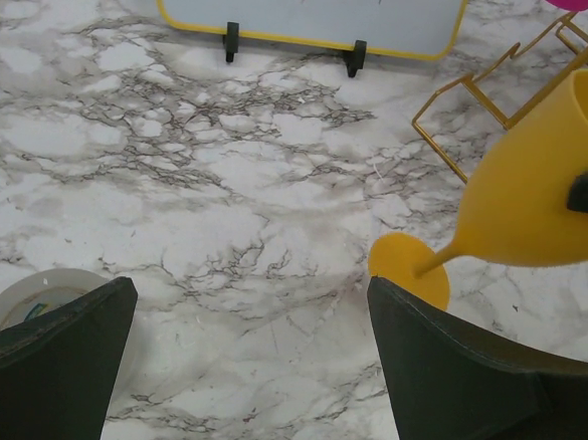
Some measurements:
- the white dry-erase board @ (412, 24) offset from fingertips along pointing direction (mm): 404
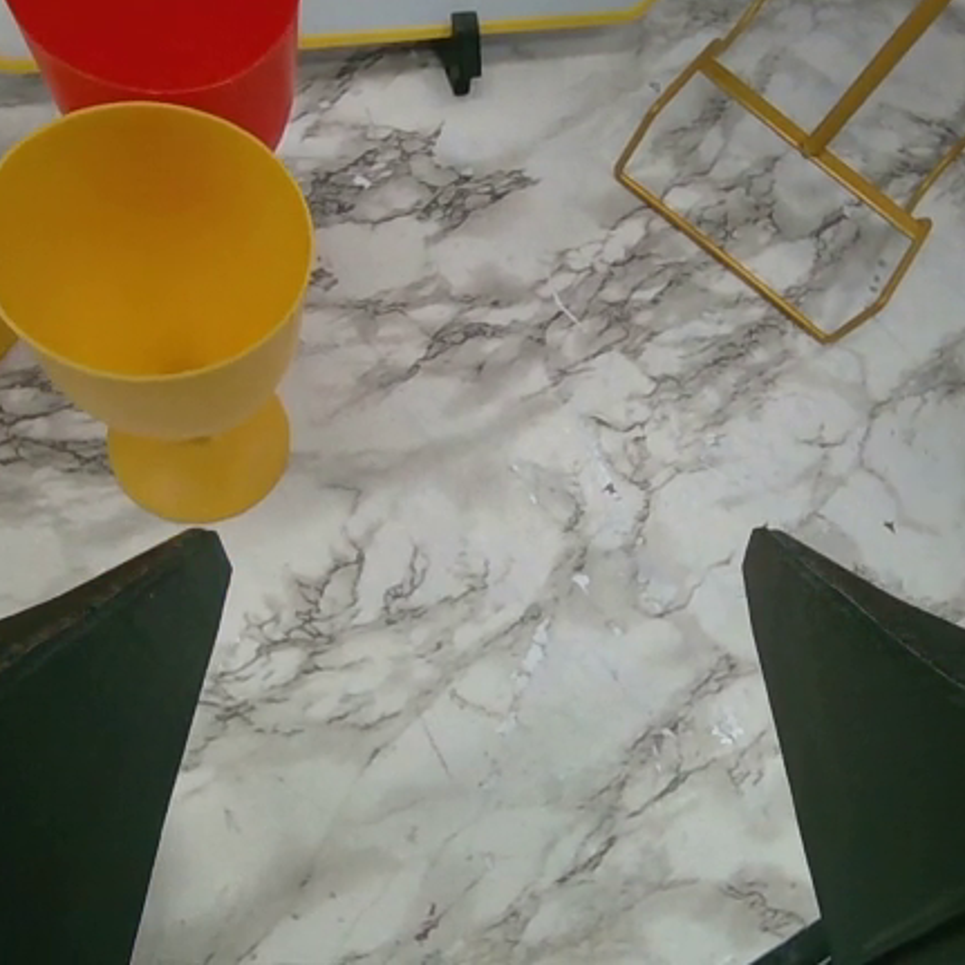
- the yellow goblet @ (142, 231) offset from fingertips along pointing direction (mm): 145
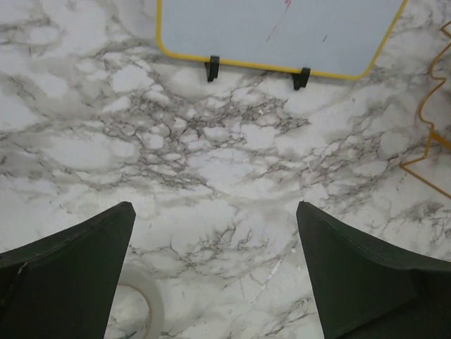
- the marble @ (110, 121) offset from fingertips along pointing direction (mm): 218
